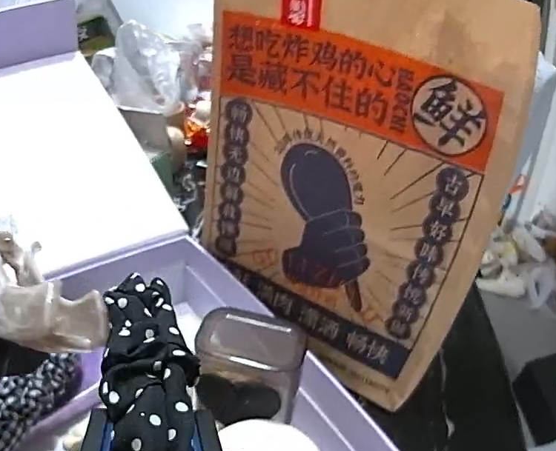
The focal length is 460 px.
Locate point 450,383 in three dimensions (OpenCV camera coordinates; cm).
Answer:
(12.3, 10.0, 28.5)

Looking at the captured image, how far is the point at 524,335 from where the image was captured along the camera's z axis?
4.675ft

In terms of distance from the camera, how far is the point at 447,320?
222 mm

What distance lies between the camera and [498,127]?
6.82 inches

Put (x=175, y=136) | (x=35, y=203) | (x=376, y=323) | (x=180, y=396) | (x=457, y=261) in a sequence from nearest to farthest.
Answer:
1. (x=180, y=396)
2. (x=457, y=261)
3. (x=376, y=323)
4. (x=35, y=203)
5. (x=175, y=136)

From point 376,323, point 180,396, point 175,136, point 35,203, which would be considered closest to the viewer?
point 180,396

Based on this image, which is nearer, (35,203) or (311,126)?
(311,126)

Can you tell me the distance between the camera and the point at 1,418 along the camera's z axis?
0.581 feet

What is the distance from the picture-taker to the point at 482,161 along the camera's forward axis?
0.603 ft

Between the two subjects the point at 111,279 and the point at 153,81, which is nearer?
the point at 111,279

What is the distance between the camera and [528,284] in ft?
5.299

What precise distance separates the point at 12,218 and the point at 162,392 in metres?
0.197

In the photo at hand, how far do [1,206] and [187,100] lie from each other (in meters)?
0.274

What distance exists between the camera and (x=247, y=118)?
23.7cm

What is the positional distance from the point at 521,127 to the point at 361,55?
0.075 meters

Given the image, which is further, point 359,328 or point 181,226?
point 181,226

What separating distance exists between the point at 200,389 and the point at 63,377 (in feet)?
0.298

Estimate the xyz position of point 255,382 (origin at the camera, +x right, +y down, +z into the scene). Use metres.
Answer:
(-0.007, 0.058, 0.164)

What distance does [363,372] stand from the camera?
0.845ft

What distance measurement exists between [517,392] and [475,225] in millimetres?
1256

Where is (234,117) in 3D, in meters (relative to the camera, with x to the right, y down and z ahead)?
(-0.021, -0.058, 0.239)

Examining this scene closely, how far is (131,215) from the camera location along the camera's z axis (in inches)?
11.12

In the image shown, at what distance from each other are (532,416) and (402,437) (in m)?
1.132
